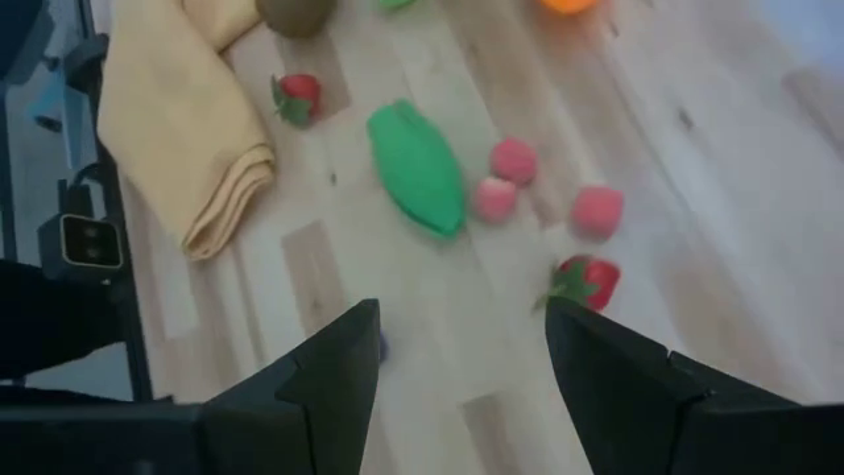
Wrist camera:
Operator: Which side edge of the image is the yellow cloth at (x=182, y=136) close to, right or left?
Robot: left
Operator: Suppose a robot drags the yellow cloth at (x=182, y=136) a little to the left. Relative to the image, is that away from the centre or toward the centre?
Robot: away from the centre
